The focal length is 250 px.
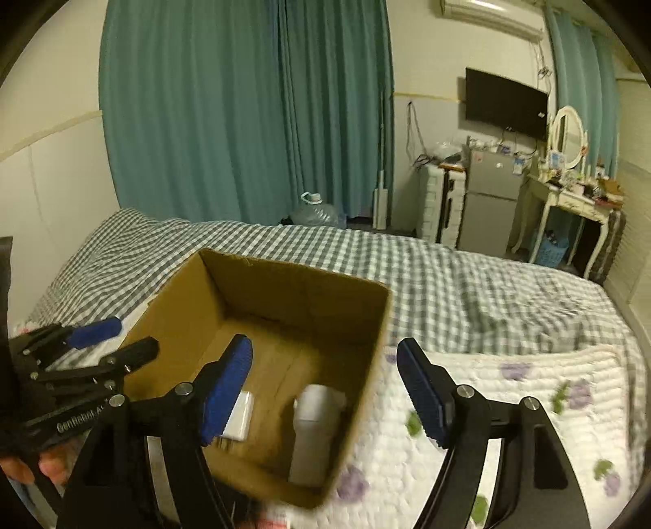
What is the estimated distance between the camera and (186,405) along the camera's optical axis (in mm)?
66

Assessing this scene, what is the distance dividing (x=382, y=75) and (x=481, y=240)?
1.467 metres

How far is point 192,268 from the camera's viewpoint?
0.255 meters

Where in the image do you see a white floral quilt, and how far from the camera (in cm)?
(514,383), 20.7 cm

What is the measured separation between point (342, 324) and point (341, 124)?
2.017m

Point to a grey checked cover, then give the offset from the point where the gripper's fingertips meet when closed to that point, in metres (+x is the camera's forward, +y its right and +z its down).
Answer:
(468, 285), offset (0.210, 0.217, -0.019)

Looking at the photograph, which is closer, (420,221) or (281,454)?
(281,454)

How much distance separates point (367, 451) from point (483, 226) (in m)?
1.729

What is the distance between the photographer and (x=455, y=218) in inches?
58.90

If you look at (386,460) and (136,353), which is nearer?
(136,353)

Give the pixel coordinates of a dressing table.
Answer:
(570,204)

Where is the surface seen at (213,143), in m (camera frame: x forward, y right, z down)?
(1.191, -0.636, -0.743)

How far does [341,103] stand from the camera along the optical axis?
5.595 feet

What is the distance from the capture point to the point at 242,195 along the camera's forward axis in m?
1.551

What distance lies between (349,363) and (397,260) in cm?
19.9

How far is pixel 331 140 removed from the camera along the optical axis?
6.205 feet

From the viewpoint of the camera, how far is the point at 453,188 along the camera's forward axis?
1.391m

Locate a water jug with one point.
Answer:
(315, 212)

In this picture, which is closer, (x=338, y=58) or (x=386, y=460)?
(x=386, y=460)

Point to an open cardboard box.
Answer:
(366, 366)

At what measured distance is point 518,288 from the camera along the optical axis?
13.58 inches

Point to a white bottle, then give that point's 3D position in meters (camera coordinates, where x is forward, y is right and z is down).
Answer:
[313, 436], at (0.188, -0.010, 0.143)

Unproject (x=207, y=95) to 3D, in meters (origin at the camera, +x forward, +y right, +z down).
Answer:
(1.026, -0.659, -1.001)
